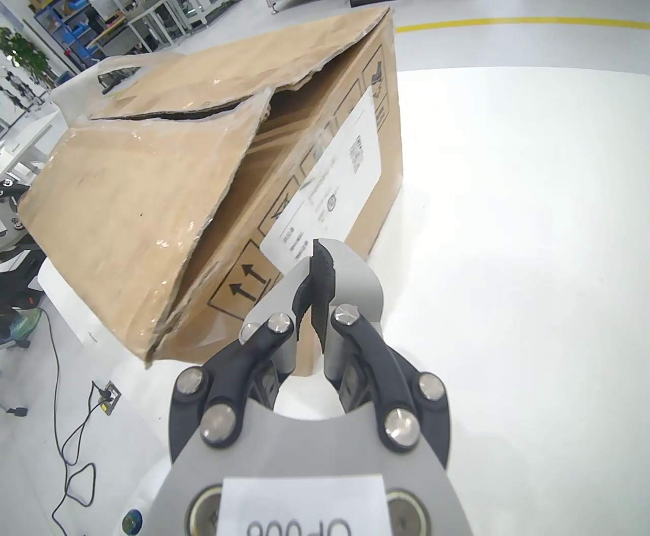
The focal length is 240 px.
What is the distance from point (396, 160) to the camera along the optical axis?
0.238 metres

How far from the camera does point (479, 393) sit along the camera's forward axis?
0.169 m

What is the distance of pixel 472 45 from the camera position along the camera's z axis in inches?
51.73

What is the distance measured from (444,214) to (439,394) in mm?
219

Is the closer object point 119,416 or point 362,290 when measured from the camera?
point 362,290

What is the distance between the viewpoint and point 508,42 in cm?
123.4

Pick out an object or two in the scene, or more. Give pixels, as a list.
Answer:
- white label [330,189]
- black cable [76,431]

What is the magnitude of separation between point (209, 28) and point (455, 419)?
16.865ft

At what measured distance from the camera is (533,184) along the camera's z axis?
0.225 metres

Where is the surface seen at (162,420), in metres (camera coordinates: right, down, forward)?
(-0.162, 0.171, 0.243)

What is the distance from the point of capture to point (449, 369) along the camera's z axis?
0.598 ft

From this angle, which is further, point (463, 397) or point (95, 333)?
point (95, 333)

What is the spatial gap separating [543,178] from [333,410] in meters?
0.294

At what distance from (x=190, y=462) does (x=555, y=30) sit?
7.275 ft

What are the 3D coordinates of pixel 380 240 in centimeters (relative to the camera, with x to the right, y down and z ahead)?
(6.5, -1.7, 25.7)

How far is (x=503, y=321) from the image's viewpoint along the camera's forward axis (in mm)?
184

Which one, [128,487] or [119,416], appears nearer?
[128,487]

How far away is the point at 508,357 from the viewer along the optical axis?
0.565 ft
